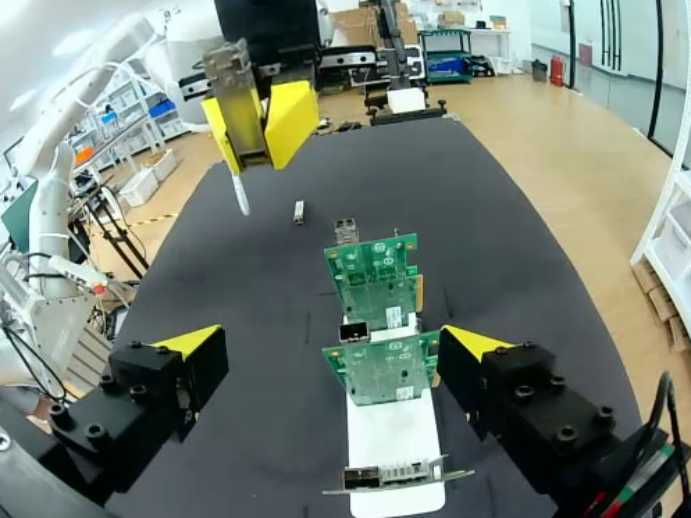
**Question:** At what distance from the camera does the spot at 259,27 appear, in cm? Tell me briefly.
**Answer:** 14 centimeters, roughly.

**Question:** 340 centimeters: is the spot at 412,29 farther than that from the camera?
**Answer:** no

**Question:** Between the spot at 544,381 and the spot at 305,414, what's closest to the camera? Tell me briefly.
**Answer:** the spot at 544,381

**Question:** Range to the spot at 406,9, in cm? Tell me briefly.
**Answer:** The spot at 406,9 sits about 220 centimeters away.

